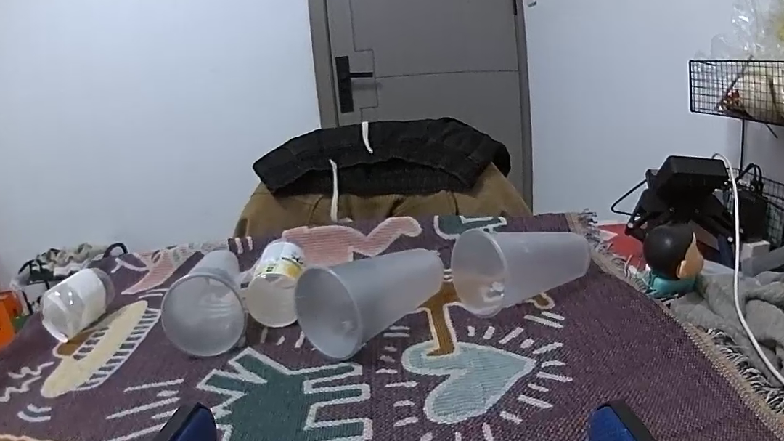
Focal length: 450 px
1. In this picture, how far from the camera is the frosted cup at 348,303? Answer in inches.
The camera is 14.3 inches from the frosted cup at 348,303.
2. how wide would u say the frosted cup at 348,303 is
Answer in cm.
Probably around 6.8 centimeters.
